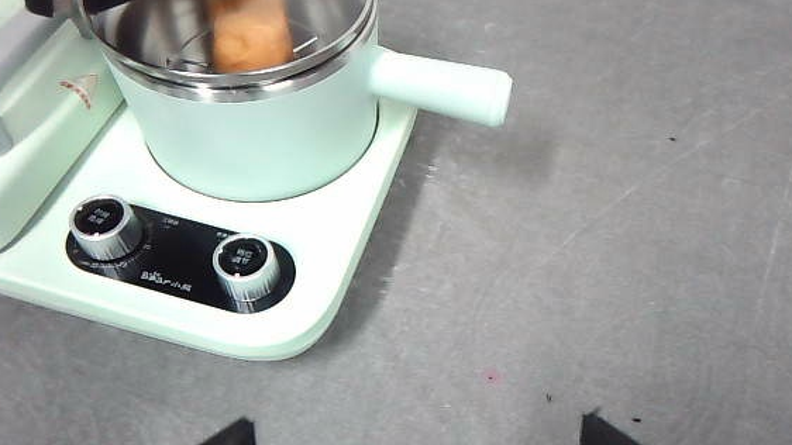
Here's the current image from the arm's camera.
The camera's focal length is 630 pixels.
Answer down or up: on screen, which way is the small steamer seen at (272, 124) from the orange-brown potato seen at (248, 27)? -> down
Would the gripper's fingertips be past the small steamer seen at (272, 124) after a 110 mm push forward? Write 1 for yes and 0 for no. -> 0
left or right: which way should the small steamer seen at (272, 124) move to be centred horizontally in the shot? -> right
Considering only horizontal position, should the orange-brown potato seen at (248, 27) be moved right or left to be centred in the frame? -> right
